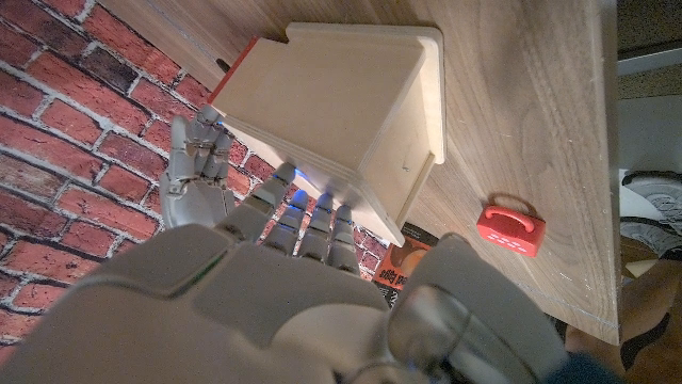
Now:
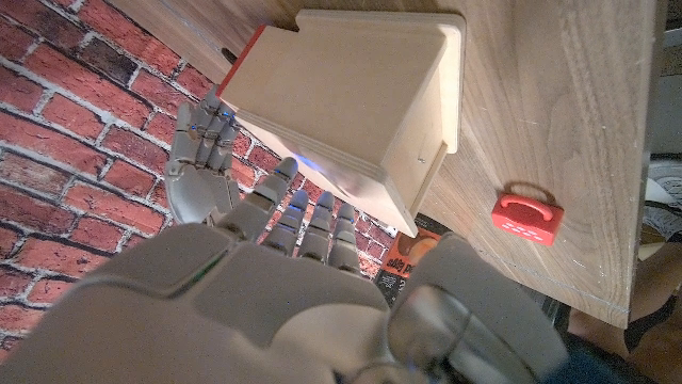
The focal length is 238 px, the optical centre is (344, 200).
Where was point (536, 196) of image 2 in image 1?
[518, 208]
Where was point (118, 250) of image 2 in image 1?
[109, 255]
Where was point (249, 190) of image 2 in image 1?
[245, 197]
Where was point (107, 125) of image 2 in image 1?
[104, 131]
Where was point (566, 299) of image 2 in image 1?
[558, 314]
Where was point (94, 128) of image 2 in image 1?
[91, 133]
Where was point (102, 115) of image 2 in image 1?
[101, 121]
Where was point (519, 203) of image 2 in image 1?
[502, 214]
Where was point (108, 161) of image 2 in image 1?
[104, 166]
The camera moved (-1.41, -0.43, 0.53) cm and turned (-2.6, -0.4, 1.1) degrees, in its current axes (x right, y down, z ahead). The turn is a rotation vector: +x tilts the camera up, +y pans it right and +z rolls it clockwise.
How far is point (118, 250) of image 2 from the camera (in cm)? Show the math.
Same point in image 1: (109, 255)
Lens distortion: small
Corrected for the turn = (109, 255) rotated by (2.6, 0.4, -1.1) degrees = (115, 248)
Shift in x = 115 - 118 = -3 px, too small to triangulate
Estimated depth ≈ 61.8 cm
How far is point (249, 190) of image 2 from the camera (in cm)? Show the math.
Same point in image 1: (245, 197)
Lens distortion: small
Corrected for the turn = (245, 197) rotated by (2.6, 0.4, -1.1) degrees = (247, 188)
Shift in x = 247 - 249 = -2 px, too small to triangulate
Estimated depth ≈ 75.9 cm
